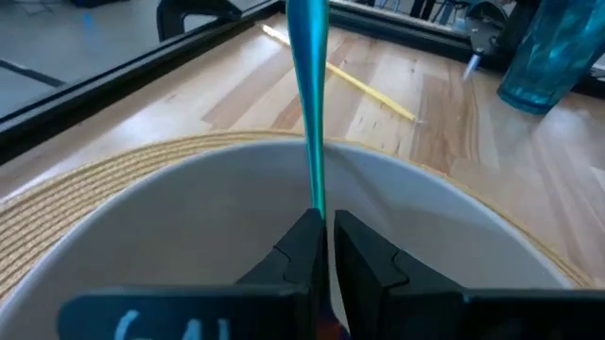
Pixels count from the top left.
Tell me the horizontal and vertical moves to align the end effector with the thin teal utensil. Report lengths in m. Roughly is fine. Tell me briefly.
Slide 0.01 meters left and 0.06 meters up.

What depth would a depth sensor at the camera report for the thin teal utensil? Report lengths in m. Roughly is fine. Tell me briefly.
Somewhere near 0.10 meters.

